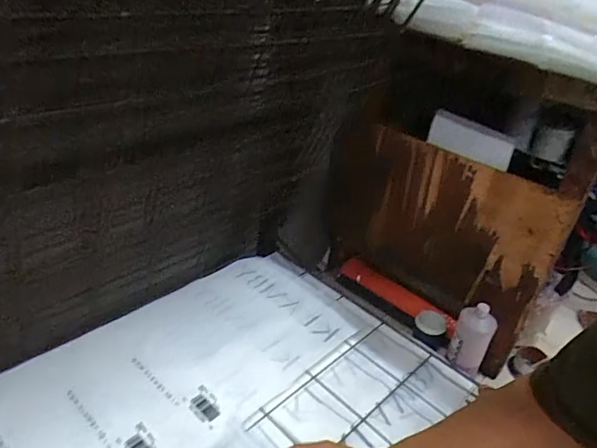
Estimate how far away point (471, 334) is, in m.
1.040
